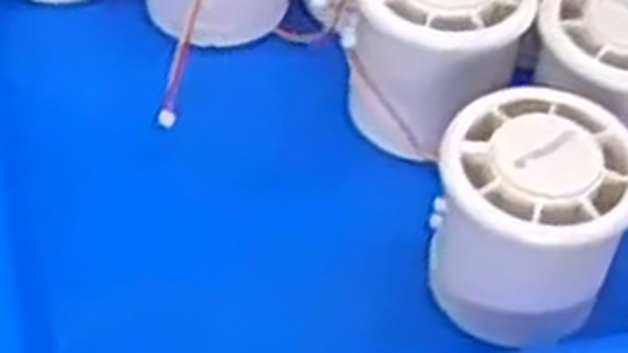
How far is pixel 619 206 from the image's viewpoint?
1.357 ft

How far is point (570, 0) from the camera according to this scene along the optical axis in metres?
0.472

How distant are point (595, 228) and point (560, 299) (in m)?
0.027

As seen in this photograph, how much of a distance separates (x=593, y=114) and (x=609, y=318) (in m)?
0.058

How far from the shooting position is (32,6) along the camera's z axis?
21.15 inches

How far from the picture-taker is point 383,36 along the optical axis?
457mm

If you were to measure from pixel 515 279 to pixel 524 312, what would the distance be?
0.047 feet

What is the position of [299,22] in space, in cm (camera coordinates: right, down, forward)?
(-0.5, -5.4, 53.7)

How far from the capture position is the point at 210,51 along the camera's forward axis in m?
0.526

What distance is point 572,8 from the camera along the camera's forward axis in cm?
47.0

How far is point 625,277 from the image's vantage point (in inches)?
17.12

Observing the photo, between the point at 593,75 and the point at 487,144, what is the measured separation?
4.8cm

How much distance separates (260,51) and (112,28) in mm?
54

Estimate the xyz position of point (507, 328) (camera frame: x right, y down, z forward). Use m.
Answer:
(0.055, 0.044, 0.440)

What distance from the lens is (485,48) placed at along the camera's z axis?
459 millimetres

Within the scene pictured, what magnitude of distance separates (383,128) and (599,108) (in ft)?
0.246

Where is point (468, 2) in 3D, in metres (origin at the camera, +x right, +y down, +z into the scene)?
(0.047, -0.053, 0.465)

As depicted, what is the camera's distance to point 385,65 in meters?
0.463
